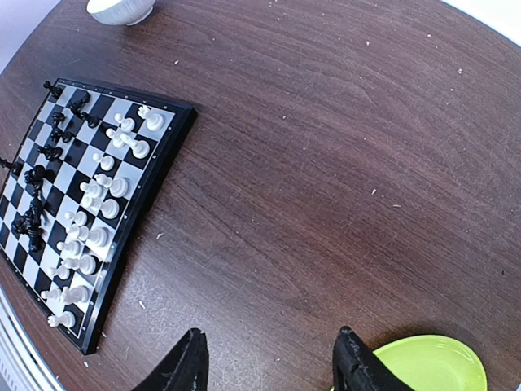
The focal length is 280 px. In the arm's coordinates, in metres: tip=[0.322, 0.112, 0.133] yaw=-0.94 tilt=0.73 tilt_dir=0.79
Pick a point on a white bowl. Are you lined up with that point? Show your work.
White bowl: pixel (115, 12)
Going straight down, the gripper lands at: (291, 307)
Gap right in the image ~ -0.214 m
Gap up in the image ~ 0.350 m
Image right, in the arm's axes = (cos(yaw), sin(yaw)) = (cos(-0.94), sin(-0.94)) = (0.590, -0.808)
Image up, in the arm's axes = (-sin(yaw), cos(yaw)) = (0.808, 0.590)
Move = gap right * image right + gap up * image up = -0.214 * (0.590, -0.808) + 0.350 * (0.808, 0.590) = (0.157, 0.379) m
Target = tip + move = (0.322, 0.112) + (0.157, 0.379) = (0.479, 0.491) m
Distance to move = sqrt(0.157**2 + 0.379**2) = 0.410 m
Lined up (within 0.02 m)? 0.410 >= 0.02, so no
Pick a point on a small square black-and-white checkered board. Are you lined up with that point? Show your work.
Small square black-and-white checkered board: pixel (62, 195)
Going straight down, the gripper lands at: (291, 307)
Gap right in the image ~ -0.252 m
Gap up in the image ~ 0.102 m
Image right, in the arm's axes = (cos(yaw), sin(yaw)) = (cos(-0.94), sin(-0.94)) = (0.590, -0.808)
Image up, in the arm's axes = (-sin(yaw), cos(yaw)) = (0.808, 0.590)
Move = gap right * image right + gap up * image up = -0.252 * (0.590, -0.808) + 0.102 * (0.808, 0.590) = (-0.066, 0.264) m
Target = tip + move = (0.322, 0.112) + (-0.066, 0.264) = (0.256, 0.376) m
Distance to move = sqrt((-0.066)**2 + 0.264**2) = 0.272 m
Lined up (within 0.02 m)? 0.272 >= 0.02, so no
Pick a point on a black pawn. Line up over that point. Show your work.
Black pawn: pixel (57, 91)
Going straight down, the gripper lands at: (291, 307)
Gap right in the image ~ -0.321 m
Gap up in the image ~ 0.263 m
Image right, in the arm's axes = (cos(yaw), sin(yaw)) = (cos(-0.94), sin(-0.94)) = (0.590, -0.808)
Image up, in the arm's axes = (-sin(yaw), cos(yaw)) = (0.808, 0.590)
Move = gap right * image right + gap up * image up = -0.321 * (0.590, -0.808) + 0.263 * (0.808, 0.590) = (0.023, 0.415) m
Target = tip + move = (0.322, 0.112) + (0.023, 0.415) = (0.345, 0.527) m
Distance to move = sqrt(0.023**2 + 0.415**2) = 0.416 m
Lined up before the move (within 0.02 m)? 0.416 >= 0.02, so no
